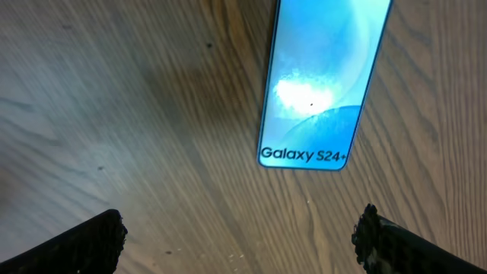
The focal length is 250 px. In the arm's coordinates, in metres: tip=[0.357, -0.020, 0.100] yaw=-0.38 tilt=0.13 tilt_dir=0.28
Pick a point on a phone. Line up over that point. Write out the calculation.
Phone: at (329, 30)
Going straight down, the gripper lands at: (228, 130)
Gap right in the image ≈ 0.066 m
Gap up in the image ≈ 0.074 m
Image right, in the arm's axes = (cos(yaw), sin(yaw)) = (cos(-0.38), sin(-0.38)) = (0.929, -0.371)
Image up, in the arm's axes = (-sin(yaw), cos(yaw)) = (0.371, 0.929)
Move = gap right × image right + gap up × image up = 0.066 × (0.929, -0.371) + 0.074 × (0.371, 0.929) = (0.089, 0.044) m
New position = tip + move = (0.357, -0.020) + (0.089, 0.044) = (0.446, 0.024) m
Length of the move = √(0.089² + 0.044²) = 0.099 m
Lined up already (within 0.02 m)? 0.099 ≥ 0.02, so no
